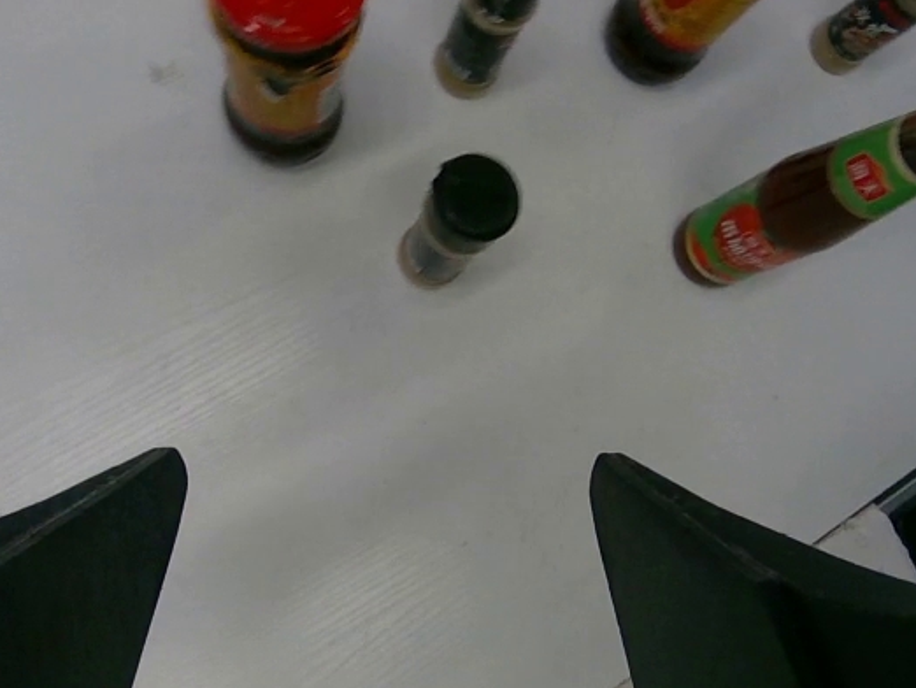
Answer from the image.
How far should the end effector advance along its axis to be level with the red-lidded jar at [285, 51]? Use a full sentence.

The gripper's remaining advance to be level with the red-lidded jar at [285, 51] is 19.4 cm.

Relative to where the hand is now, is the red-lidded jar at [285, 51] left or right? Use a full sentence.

With respect to the fingers, the red-lidded jar at [285, 51] is located on the left.

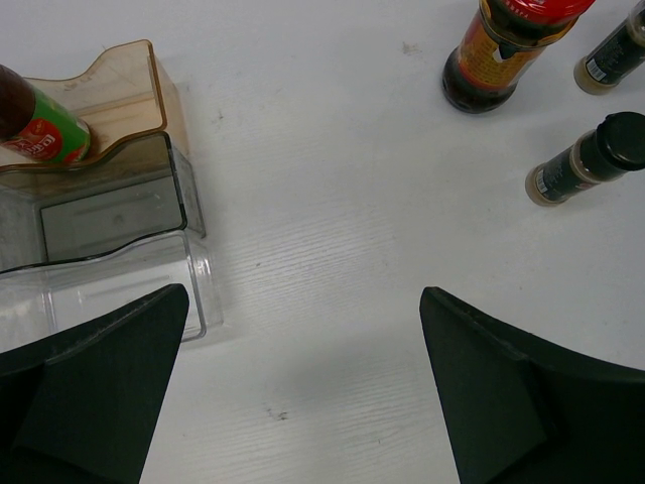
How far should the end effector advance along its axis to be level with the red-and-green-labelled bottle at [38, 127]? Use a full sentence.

The gripper's remaining advance to be level with the red-and-green-labelled bottle at [38, 127] is 17.0 cm.

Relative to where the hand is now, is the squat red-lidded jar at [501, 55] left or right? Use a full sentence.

With respect to the fingers, the squat red-lidded jar at [501, 55] is located on the right.

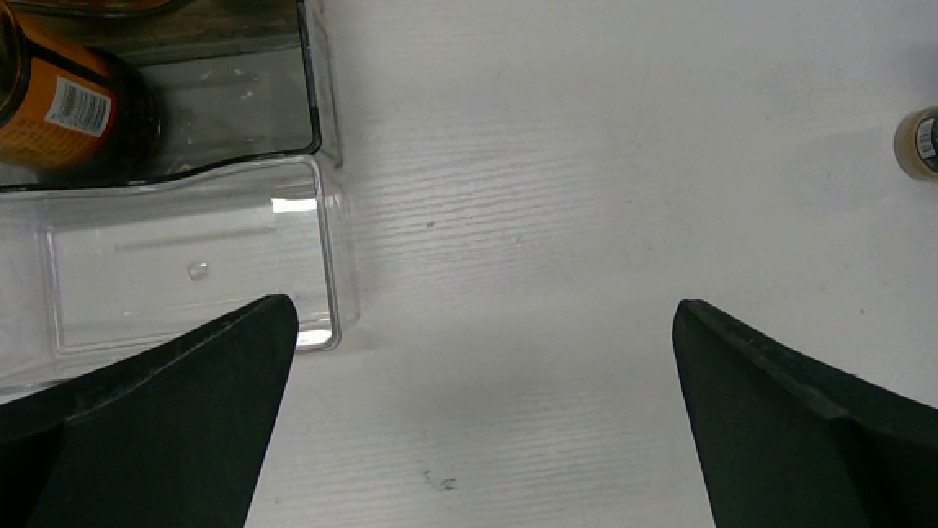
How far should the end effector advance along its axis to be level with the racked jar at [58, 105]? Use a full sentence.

The gripper's remaining advance to be level with the racked jar at [58, 105] is 10.7 cm.

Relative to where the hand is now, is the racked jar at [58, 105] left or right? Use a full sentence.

With respect to the fingers, the racked jar at [58, 105] is located on the left.

